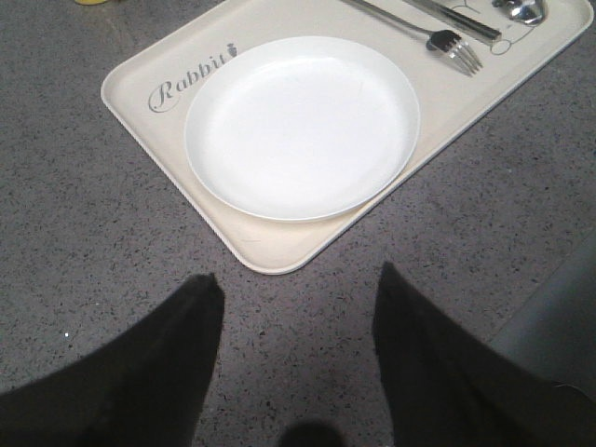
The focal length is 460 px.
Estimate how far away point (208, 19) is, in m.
0.452
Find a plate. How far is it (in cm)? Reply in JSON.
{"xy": [303, 128], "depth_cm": 37.2}
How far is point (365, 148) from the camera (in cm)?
35.5
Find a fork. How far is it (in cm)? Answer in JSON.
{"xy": [445, 41], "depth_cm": 39.8}
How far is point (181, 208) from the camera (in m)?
0.351
